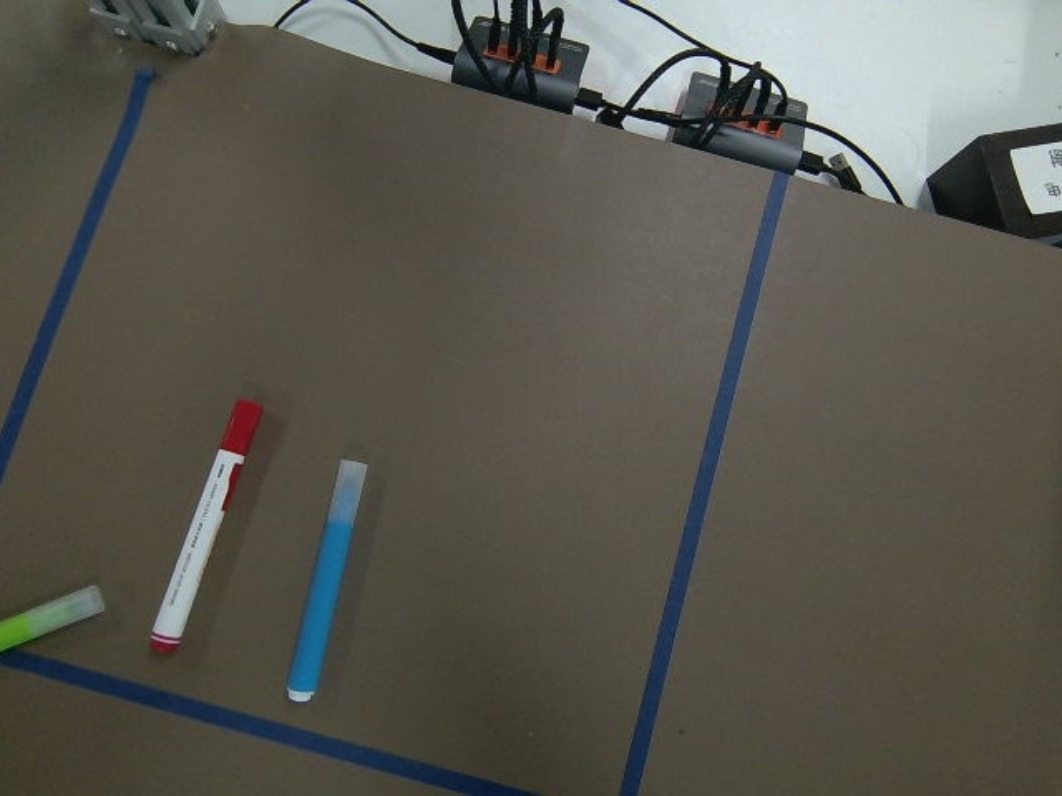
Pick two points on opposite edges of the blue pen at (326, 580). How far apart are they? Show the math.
Real span ≈ 13.2 cm
Opposite edges: (299, 700), (354, 463)
Span in the image = sqrt((354 - 299)^2 + (700 - 463)^2) = 243 px
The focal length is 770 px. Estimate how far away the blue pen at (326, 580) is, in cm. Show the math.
Distance from the camera = focal length * real span / span in the image = 770 * 13.2 / 243 = 41.8 cm
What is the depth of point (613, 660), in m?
0.436
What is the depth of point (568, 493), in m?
0.451
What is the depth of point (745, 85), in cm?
52.5
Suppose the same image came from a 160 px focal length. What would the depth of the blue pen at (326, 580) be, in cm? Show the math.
Distance from the camera = focal length * real span / span in the image = 160 * 13.2 / 243 = 8.7 cm
